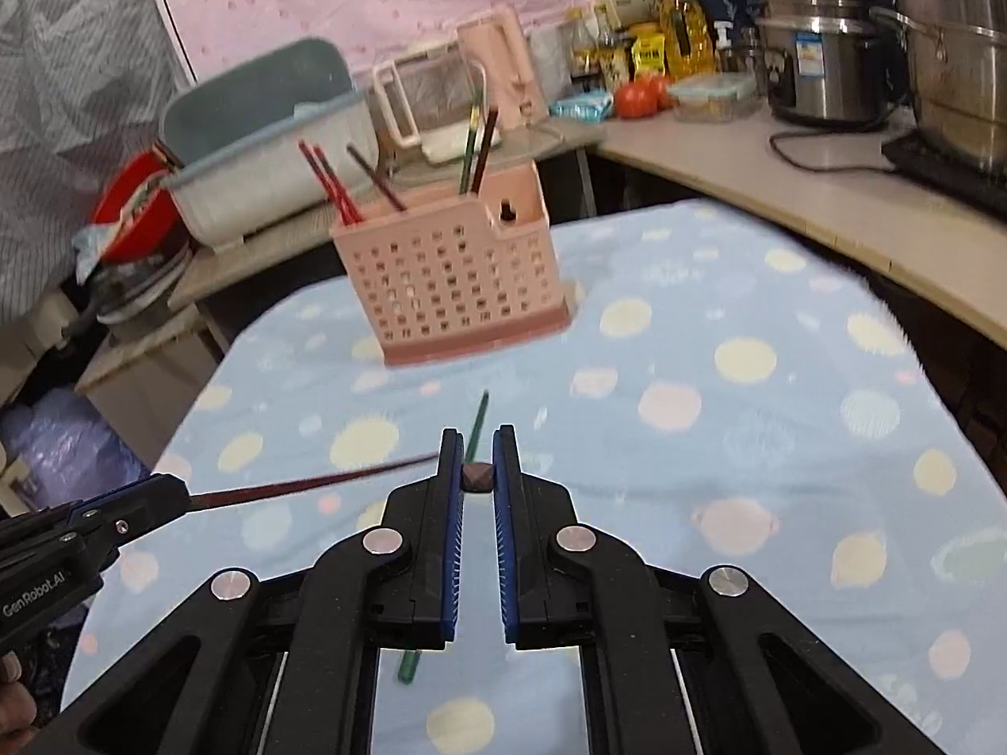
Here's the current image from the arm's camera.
the pink perforated utensil basket at (447, 279) width (real) = 182 millimetres
